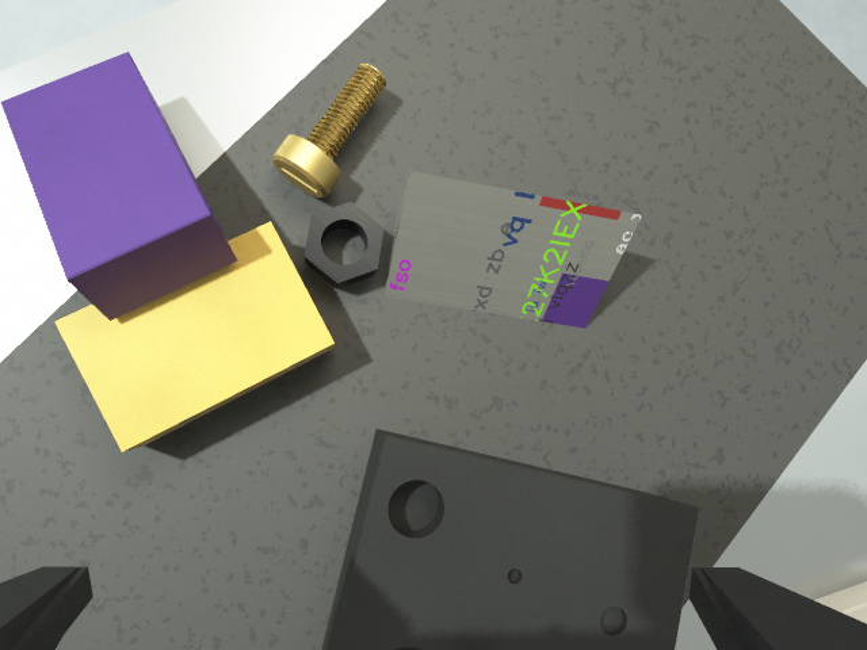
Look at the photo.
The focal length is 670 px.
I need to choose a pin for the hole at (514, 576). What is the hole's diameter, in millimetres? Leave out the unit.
5
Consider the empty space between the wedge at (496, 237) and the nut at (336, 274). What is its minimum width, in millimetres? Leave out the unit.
4
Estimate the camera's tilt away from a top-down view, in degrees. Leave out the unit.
11
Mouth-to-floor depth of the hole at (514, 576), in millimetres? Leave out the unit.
3
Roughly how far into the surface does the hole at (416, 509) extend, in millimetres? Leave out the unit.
11
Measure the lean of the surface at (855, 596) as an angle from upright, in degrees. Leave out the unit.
0
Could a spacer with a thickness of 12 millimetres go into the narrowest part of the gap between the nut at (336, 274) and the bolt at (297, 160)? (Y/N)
N
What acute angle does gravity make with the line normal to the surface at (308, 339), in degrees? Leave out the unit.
0
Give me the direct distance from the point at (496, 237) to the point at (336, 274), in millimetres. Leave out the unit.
57
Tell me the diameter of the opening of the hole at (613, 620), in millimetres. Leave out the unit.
9
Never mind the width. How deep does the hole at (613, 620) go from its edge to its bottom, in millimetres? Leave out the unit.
3
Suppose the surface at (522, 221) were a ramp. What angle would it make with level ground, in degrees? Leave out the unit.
49
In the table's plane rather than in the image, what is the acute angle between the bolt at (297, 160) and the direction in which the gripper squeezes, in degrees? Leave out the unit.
57
